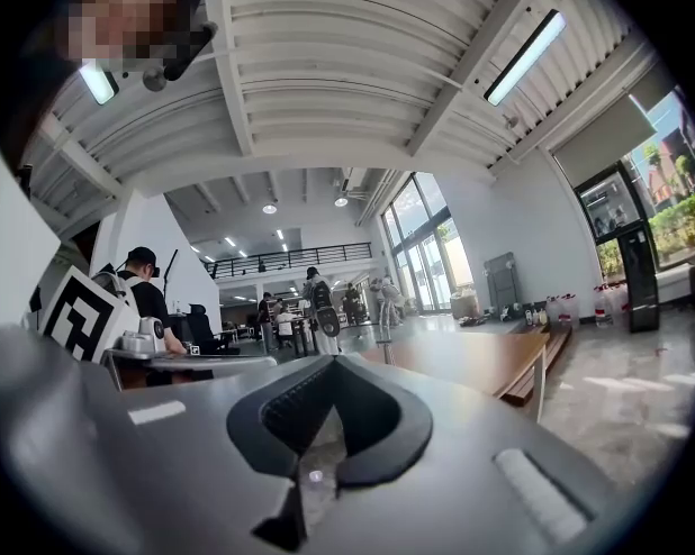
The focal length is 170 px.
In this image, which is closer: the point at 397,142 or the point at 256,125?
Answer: point at 256,125
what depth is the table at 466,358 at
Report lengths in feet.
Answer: 2
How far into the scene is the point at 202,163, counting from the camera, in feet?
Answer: 4
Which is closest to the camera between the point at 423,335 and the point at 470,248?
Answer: point at 423,335
